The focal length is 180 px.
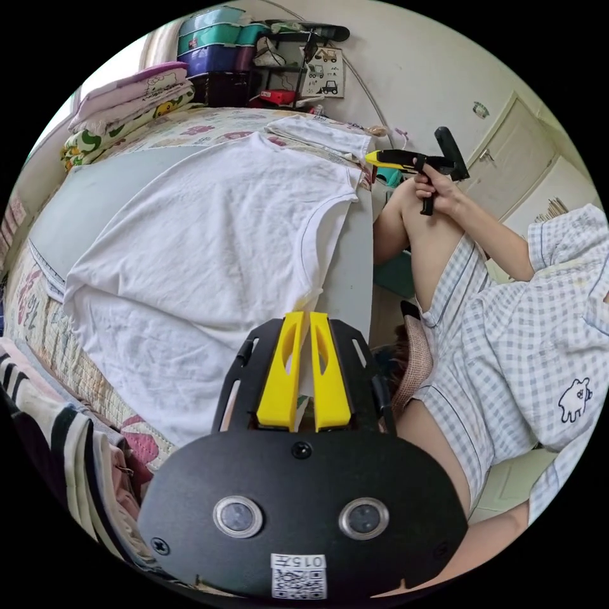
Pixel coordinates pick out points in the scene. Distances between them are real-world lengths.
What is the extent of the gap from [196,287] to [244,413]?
8.33 inches

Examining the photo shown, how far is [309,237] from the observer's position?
27.4 cm

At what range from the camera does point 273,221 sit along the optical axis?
0.931 feet

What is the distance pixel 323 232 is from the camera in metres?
0.299

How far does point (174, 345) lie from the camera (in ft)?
0.612

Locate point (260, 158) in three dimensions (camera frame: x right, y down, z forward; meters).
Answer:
(-0.118, -0.392, 0.352)

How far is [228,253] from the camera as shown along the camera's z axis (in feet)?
0.819

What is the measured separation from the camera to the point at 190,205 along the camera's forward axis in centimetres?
25.0

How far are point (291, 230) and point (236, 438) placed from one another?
0.297 metres

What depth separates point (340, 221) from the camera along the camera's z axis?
1.075ft

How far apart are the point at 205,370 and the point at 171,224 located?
0.816 ft

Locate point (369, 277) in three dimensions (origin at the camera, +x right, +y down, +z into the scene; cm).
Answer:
(11.6, -6.1, 31.1)

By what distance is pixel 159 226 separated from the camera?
0.225 metres

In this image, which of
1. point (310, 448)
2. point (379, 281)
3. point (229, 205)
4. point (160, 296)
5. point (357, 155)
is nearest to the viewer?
point (310, 448)

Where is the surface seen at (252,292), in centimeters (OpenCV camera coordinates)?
(-7.5, -2.6, 24.4)

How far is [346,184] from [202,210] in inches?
13.74

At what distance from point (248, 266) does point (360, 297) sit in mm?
185

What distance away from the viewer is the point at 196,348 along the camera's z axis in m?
0.198

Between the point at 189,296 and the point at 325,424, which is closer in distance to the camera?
the point at 325,424

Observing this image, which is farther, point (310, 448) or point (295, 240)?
point (295, 240)

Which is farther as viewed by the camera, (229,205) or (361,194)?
(361,194)

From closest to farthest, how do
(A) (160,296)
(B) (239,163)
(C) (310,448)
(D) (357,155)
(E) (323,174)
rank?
(C) (310,448) → (A) (160,296) → (B) (239,163) → (E) (323,174) → (D) (357,155)

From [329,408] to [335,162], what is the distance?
2.402 ft
